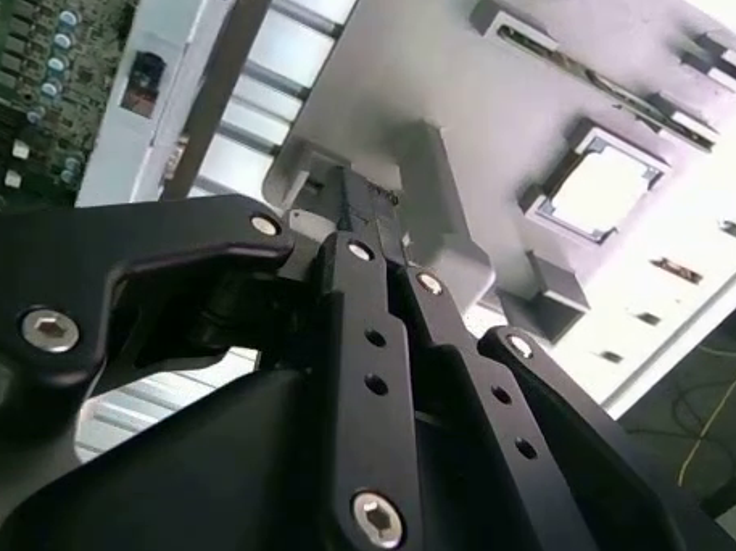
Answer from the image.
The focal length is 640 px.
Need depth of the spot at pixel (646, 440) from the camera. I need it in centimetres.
175.5 centimetres.

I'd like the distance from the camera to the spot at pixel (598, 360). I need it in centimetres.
48.2 centimetres.

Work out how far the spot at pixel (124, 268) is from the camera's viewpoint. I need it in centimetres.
8.6 centimetres.

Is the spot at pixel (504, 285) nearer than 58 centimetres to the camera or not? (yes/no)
Yes.

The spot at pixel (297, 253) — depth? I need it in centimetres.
12.3 centimetres.

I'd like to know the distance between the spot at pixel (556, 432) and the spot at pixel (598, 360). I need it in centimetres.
39.6 centimetres.

